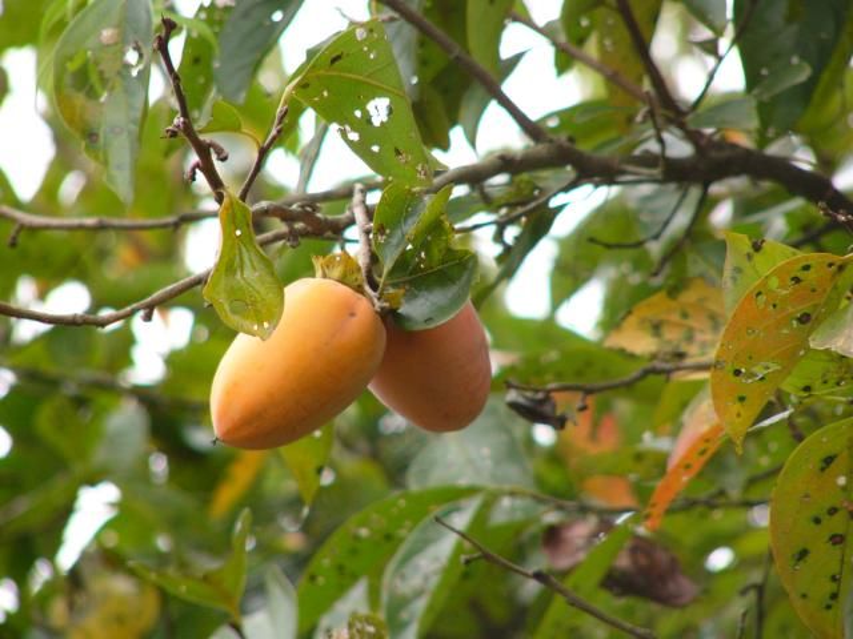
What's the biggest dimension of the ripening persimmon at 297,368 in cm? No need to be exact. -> 6
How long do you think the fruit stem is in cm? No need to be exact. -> 4
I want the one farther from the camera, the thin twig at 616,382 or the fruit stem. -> thin twig
